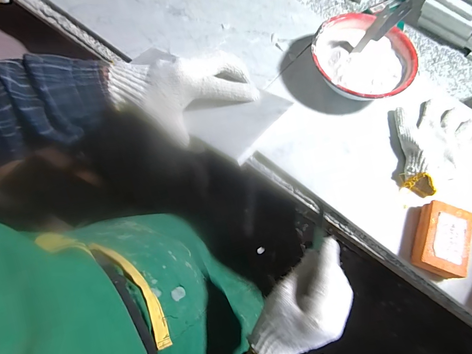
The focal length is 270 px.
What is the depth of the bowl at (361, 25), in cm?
45.4
